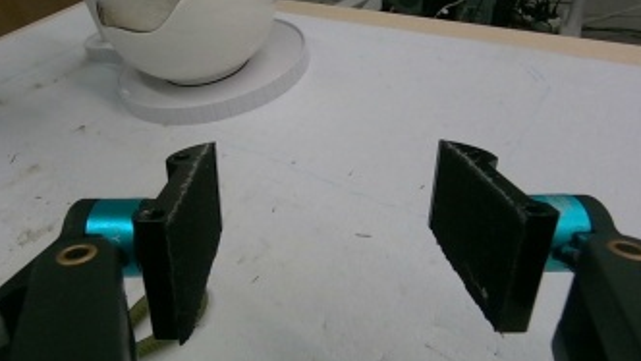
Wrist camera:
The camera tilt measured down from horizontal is 42 deg.
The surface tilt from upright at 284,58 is 87 deg.
